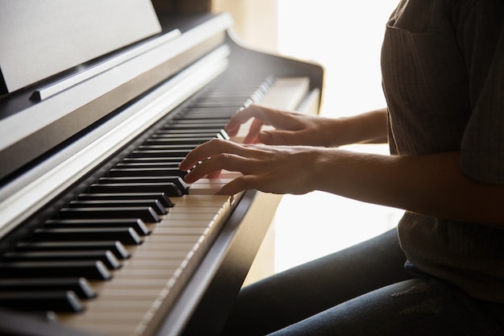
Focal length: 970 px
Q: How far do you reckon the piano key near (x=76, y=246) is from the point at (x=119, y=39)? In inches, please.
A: 14.8 inches
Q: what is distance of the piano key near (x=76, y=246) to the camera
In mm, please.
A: 793 millimetres
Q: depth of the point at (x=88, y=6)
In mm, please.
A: 1055 millimetres
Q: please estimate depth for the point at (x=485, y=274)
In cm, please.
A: 86.3 centimetres
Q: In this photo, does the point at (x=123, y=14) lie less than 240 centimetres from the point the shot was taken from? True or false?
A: True
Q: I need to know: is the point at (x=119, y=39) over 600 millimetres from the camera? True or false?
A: True
